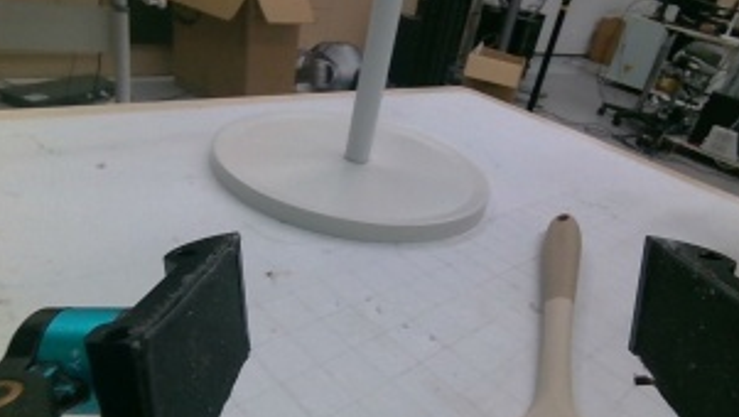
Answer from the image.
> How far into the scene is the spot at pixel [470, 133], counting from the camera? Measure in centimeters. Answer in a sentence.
The spot at pixel [470, 133] sits 56.9 centimeters from the camera.
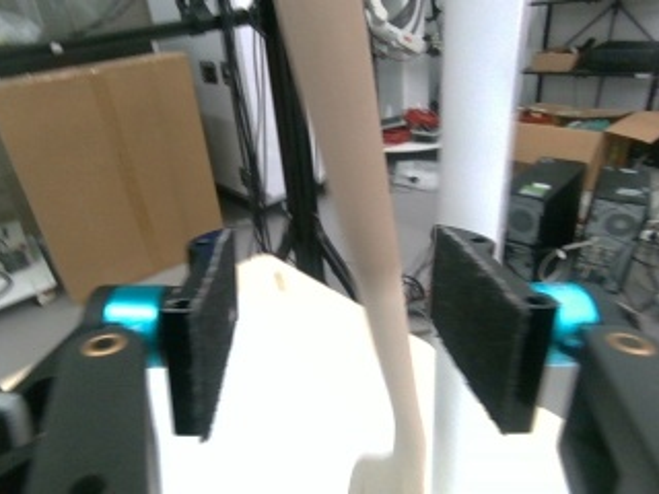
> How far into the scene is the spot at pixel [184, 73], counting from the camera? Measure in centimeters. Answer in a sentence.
The spot at pixel [184, 73] sits 171.2 centimeters from the camera.
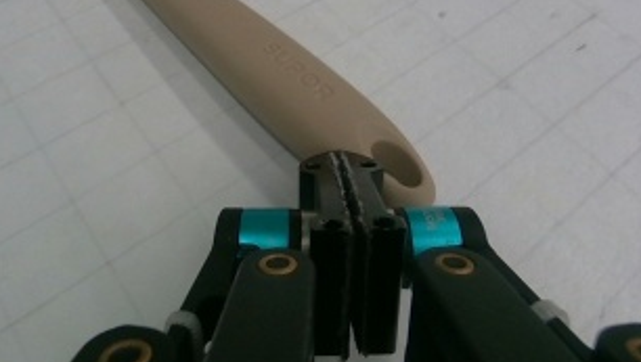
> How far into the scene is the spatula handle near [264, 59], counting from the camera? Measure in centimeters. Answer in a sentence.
The spatula handle near [264, 59] sits 10.8 centimeters from the camera.
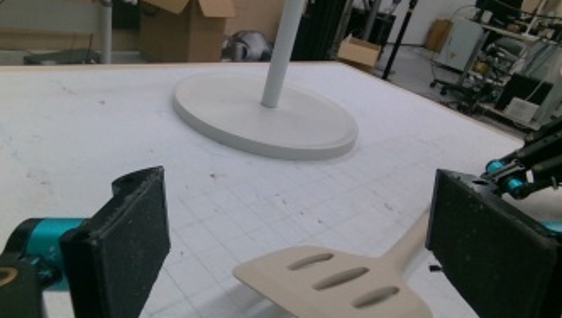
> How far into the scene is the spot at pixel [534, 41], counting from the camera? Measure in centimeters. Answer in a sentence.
The spot at pixel [534, 41] sits 332.5 centimeters from the camera.
